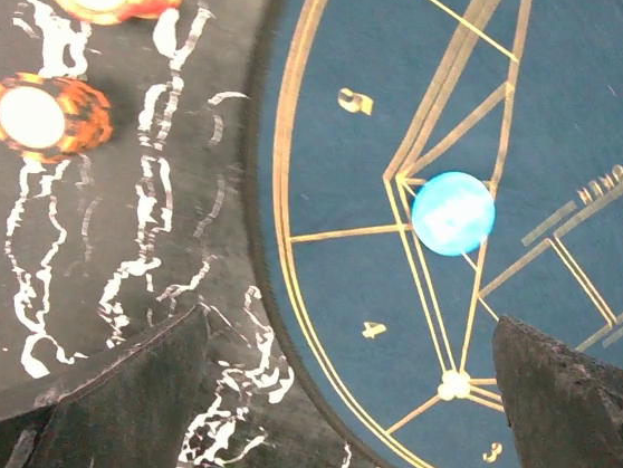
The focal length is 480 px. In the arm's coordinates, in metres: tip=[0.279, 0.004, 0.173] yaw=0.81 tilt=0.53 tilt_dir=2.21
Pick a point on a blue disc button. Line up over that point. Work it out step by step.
Blue disc button: pixel (453, 213)
Where the gripper would land: (325, 200)
Offset right in the picture ≈ 0.078 m
Offset up in the picture ≈ -0.009 m
Picture right, in the arm's axes = (cos(yaw), sin(yaw)) = (cos(0.81), sin(0.81)) = (0.689, 0.724)
Picture up, in the arm's axes = (-sin(yaw), cos(yaw)) = (-0.724, 0.689)
Move = offset right × picture right + offset up × picture up = 0.078 × (0.689, 0.724) + (-0.009) × (-0.724, 0.689) = (0.060, 0.050) m
New position = tip + move = (0.279, 0.004) + (0.060, 0.050) = (0.339, 0.054) m
Length of the move = √(0.060² + 0.050²) = 0.078 m
Already lined up (within 0.02 m)? 0.078 ≥ 0.02, so no
